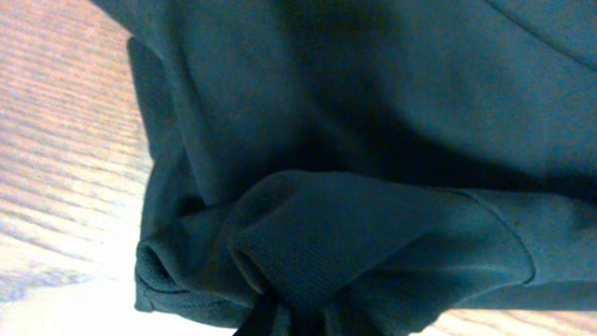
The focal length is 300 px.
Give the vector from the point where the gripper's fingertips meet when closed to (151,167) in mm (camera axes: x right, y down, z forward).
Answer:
(-80, -34, 68)

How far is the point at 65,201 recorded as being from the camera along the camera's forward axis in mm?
158

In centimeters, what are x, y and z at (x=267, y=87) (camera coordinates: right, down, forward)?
(-1.9, -4.6, 17.2)

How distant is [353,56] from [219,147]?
3.68 inches

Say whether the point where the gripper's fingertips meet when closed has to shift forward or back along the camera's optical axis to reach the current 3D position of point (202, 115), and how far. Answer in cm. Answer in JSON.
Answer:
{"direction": "forward", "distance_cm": 6.9}

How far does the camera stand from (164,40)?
0.16 meters

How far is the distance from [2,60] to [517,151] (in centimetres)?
29.8

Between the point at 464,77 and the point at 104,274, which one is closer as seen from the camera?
the point at 104,274

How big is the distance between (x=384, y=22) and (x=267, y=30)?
7.0 cm

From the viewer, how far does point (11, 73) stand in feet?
0.52

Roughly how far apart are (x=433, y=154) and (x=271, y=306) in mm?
149

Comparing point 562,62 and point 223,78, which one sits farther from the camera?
point 562,62

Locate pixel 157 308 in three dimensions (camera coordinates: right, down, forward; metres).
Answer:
(-0.073, 0.071, 0.153)

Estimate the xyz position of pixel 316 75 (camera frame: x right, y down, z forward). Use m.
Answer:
(0.009, -0.054, 0.177)

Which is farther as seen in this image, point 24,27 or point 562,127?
point 562,127

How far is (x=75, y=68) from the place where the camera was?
161mm

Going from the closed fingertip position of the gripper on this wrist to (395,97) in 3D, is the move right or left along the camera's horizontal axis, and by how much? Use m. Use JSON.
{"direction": "right", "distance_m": 0.057}

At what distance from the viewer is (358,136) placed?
17.9 centimetres

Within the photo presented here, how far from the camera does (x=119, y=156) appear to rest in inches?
6.38

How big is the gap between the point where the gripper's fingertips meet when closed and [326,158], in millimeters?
90

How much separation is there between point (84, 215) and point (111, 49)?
90 millimetres

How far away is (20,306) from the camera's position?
0.502 feet

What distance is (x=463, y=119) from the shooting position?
18.7 cm

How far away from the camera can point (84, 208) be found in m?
0.16

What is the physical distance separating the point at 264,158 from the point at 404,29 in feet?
0.37
